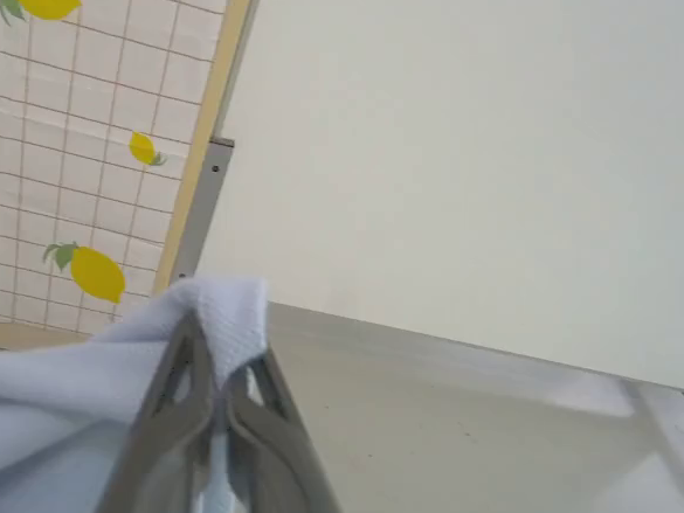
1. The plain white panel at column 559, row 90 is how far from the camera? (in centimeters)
About 91.3 centimeters from the camera.
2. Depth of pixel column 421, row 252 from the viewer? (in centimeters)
Roughly 105.6 centimeters from the viewpoint.
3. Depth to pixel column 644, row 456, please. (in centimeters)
The camera is 128.8 centimeters from pixel column 644, row 456.
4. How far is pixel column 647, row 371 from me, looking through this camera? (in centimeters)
Pixel column 647, row 371 sits about 132.7 centimeters away.
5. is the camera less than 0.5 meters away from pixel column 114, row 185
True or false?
False.
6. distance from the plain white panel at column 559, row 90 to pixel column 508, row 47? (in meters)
Around 0.108 meters.
